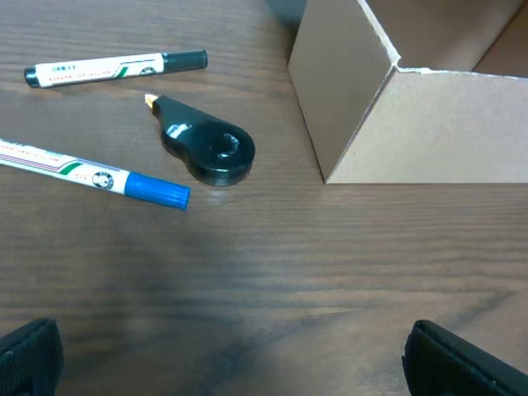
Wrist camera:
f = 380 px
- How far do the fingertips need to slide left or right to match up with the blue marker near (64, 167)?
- left: 100 mm
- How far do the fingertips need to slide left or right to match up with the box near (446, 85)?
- right: 114 mm
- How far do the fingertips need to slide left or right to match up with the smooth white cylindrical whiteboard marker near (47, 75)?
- left: 132 mm
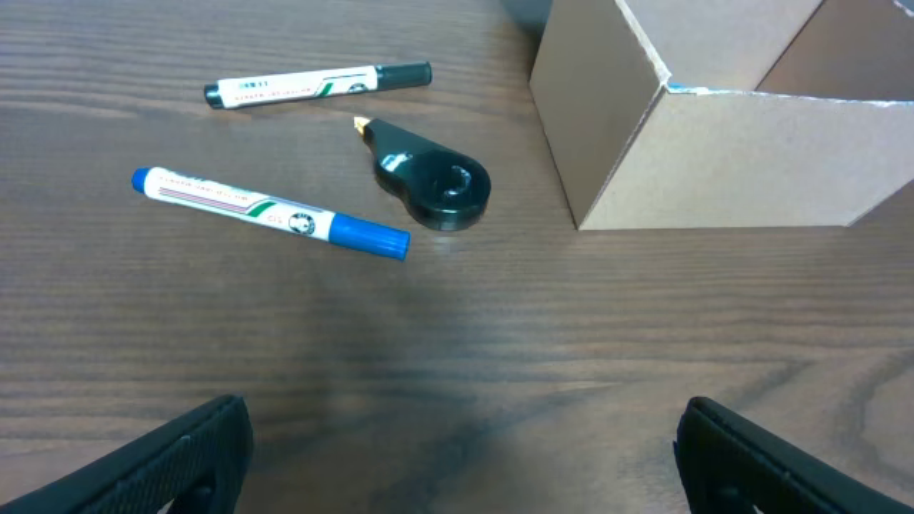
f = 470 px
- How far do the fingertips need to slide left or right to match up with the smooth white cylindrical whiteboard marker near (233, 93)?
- left: 132 mm
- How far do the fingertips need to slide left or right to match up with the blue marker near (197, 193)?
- left: 128 mm
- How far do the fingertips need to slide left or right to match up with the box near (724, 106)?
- right: 112 mm
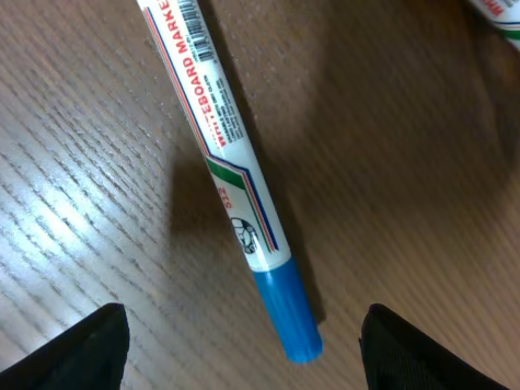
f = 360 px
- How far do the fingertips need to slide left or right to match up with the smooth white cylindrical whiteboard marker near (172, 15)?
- left: 18 mm
